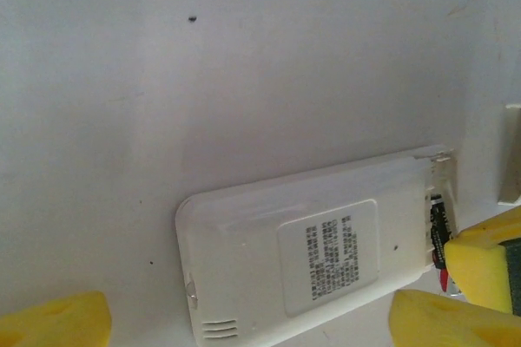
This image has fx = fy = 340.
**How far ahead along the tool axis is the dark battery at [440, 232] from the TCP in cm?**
4.8

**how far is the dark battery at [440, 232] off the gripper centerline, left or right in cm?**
right by 7.9

